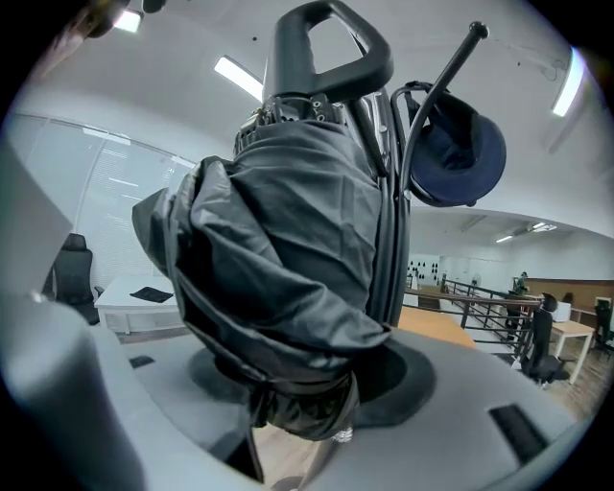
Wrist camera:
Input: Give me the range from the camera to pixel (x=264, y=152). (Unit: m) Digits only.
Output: 0.073
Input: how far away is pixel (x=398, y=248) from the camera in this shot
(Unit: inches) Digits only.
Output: 5.5
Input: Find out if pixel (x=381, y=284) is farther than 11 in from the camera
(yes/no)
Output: No.
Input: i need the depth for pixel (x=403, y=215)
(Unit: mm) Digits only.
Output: 140
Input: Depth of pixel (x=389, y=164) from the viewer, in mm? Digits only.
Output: 149
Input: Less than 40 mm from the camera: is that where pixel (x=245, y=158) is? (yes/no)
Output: No.
